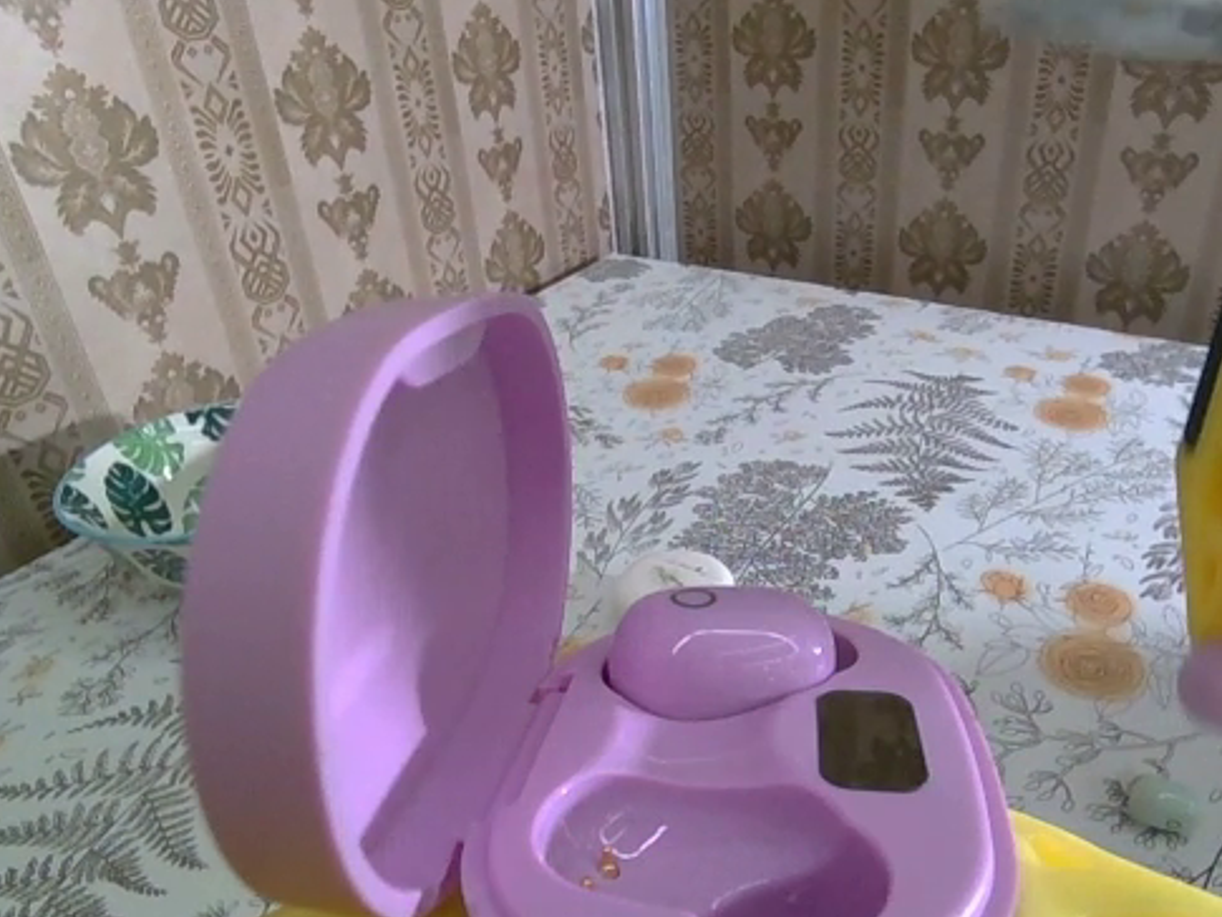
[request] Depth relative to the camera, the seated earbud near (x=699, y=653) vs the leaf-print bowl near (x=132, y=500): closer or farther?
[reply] closer
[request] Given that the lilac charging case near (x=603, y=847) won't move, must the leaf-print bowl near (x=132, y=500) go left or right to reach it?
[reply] right
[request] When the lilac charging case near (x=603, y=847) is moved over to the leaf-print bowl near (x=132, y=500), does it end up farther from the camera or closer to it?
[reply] farther
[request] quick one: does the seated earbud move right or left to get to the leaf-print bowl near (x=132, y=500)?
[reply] left
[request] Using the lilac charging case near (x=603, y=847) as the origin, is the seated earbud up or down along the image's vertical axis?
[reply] up
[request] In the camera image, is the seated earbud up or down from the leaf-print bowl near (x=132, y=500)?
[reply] down
